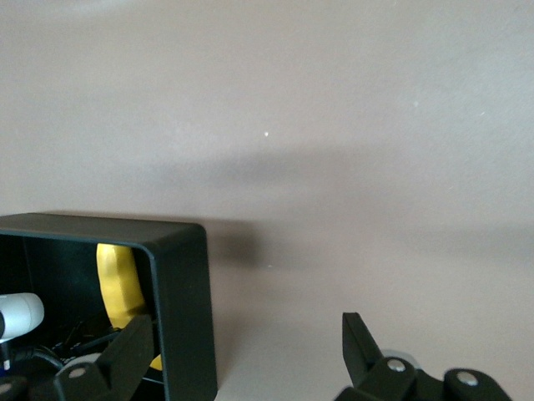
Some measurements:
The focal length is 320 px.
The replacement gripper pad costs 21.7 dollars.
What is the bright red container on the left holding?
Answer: The container is black, not red
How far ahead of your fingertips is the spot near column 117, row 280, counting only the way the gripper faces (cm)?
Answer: 20.3 cm.
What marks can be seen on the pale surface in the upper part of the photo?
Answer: A few tiny white specks
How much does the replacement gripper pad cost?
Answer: 21.7 dollars
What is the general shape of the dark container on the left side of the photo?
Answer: Boxy with rounded corners
